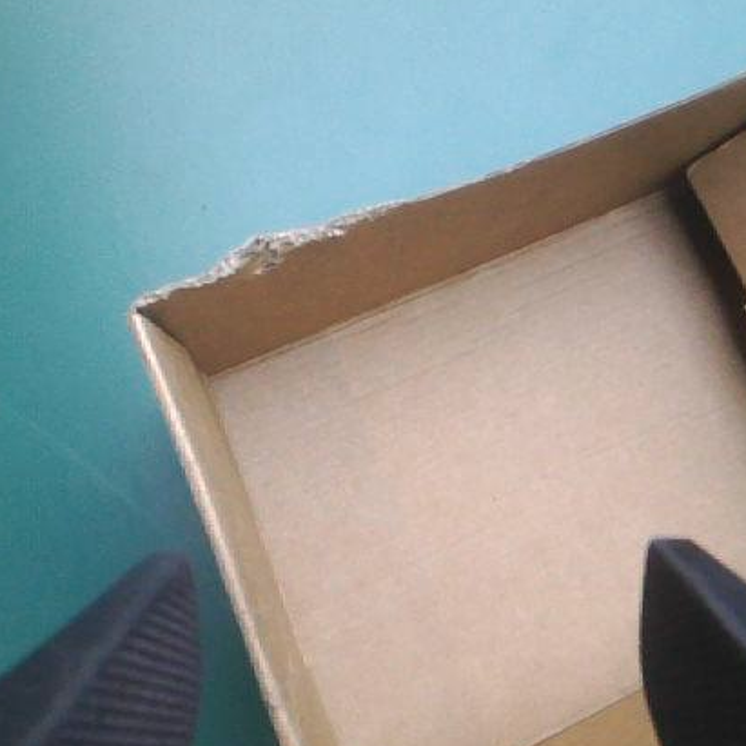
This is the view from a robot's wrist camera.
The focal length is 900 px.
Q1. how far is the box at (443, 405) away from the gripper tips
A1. around 240 mm

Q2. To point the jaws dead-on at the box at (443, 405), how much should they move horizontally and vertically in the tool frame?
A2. 14 mm to the right and 67 mm down

